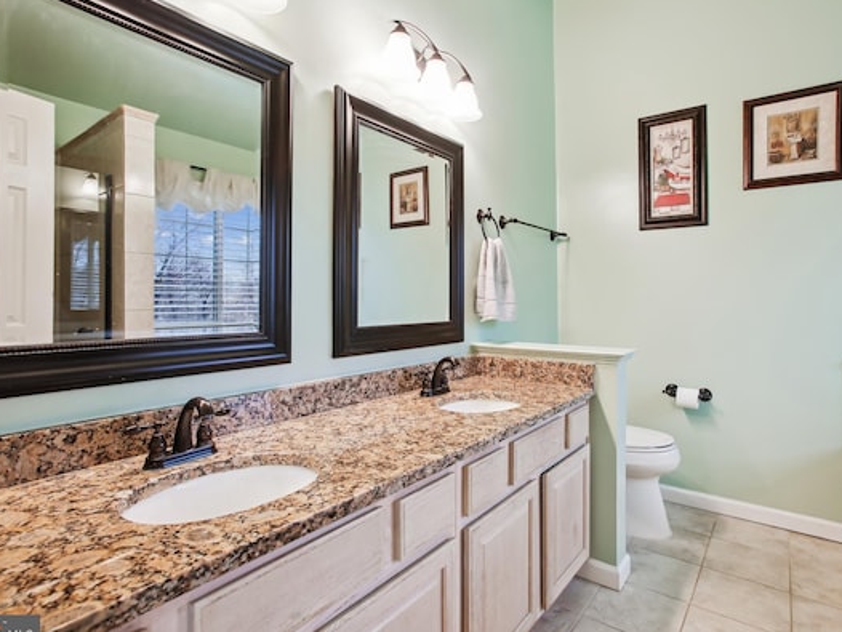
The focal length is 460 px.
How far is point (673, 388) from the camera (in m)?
2.469
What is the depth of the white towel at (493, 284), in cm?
219.1
